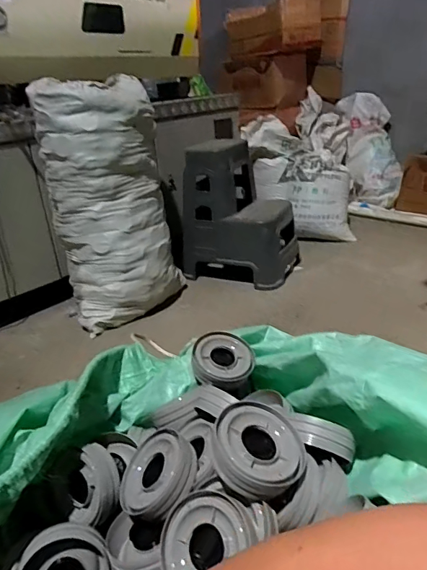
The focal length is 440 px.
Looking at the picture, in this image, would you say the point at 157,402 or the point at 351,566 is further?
the point at 157,402

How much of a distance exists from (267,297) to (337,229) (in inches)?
32.42

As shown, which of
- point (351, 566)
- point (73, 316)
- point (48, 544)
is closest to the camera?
point (351, 566)

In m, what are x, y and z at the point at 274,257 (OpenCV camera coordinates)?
(0.320, -0.142, 2.289)

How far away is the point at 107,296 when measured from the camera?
75.41 inches

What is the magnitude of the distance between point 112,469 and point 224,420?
32.2 cm

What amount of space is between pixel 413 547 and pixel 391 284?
214.8cm

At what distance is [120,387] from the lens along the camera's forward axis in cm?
117.1

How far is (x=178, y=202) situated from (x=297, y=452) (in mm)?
2043

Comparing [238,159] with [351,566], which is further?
[238,159]

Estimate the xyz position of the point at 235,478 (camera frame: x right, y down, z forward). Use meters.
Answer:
(0.037, 0.324, 0.732)

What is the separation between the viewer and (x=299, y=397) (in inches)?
39.72

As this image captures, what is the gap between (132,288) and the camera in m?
1.921

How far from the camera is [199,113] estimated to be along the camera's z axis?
2548mm

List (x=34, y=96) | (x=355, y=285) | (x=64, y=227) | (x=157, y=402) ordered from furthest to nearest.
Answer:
(x=355, y=285), (x=64, y=227), (x=34, y=96), (x=157, y=402)

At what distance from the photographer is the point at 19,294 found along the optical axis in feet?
6.586

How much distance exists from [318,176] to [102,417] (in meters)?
2.135

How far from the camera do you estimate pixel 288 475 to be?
72.1 centimetres

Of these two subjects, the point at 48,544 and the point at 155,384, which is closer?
the point at 48,544

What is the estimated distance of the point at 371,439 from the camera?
0.864 m

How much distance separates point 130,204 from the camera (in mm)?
1794

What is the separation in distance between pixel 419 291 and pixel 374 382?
158.3 cm

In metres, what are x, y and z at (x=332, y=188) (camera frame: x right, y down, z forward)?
(0.737, -0.598, 2.709)
